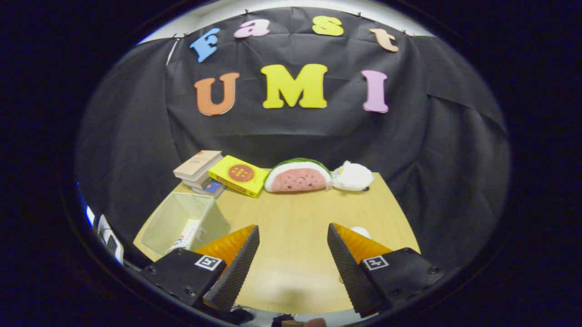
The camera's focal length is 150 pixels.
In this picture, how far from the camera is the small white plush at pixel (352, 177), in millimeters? approx. 597 mm
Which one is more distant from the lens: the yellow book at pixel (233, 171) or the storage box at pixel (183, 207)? the yellow book
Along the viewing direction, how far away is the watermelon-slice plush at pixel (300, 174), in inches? approx. 23.9 in
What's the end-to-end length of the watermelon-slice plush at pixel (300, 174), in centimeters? approx. 27.0 cm
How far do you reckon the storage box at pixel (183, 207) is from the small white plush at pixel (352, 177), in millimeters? approx. 713 mm
